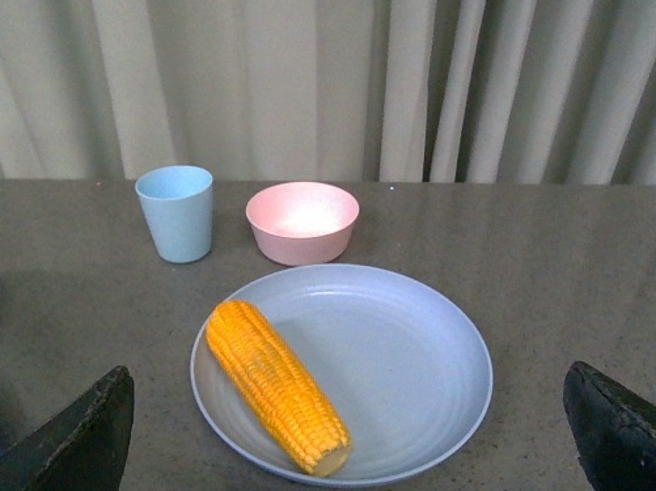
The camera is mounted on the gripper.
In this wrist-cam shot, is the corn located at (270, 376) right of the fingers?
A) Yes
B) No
B

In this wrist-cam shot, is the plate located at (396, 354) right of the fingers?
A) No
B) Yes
B

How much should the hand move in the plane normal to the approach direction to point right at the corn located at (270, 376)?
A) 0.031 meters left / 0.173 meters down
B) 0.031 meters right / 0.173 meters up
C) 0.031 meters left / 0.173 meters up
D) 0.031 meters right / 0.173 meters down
A

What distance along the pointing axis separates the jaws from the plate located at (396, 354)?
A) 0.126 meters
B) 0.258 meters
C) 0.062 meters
B

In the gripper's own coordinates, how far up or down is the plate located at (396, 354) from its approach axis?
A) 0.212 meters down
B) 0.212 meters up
A

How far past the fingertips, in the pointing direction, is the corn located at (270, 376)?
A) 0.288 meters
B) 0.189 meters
B

